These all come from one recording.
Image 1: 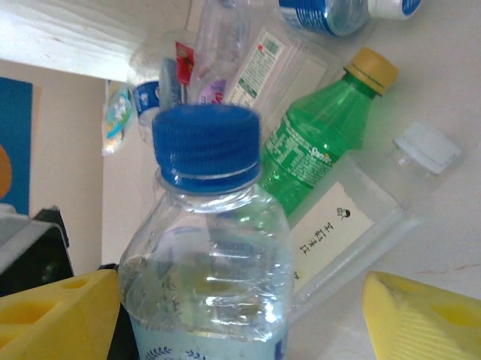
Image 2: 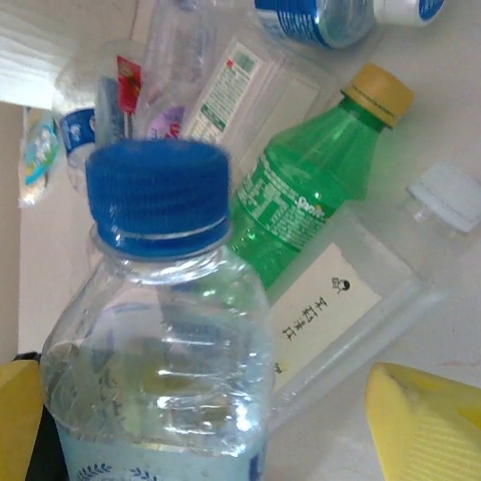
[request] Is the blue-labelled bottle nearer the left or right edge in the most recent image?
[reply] right
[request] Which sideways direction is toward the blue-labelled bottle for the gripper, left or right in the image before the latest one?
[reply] right
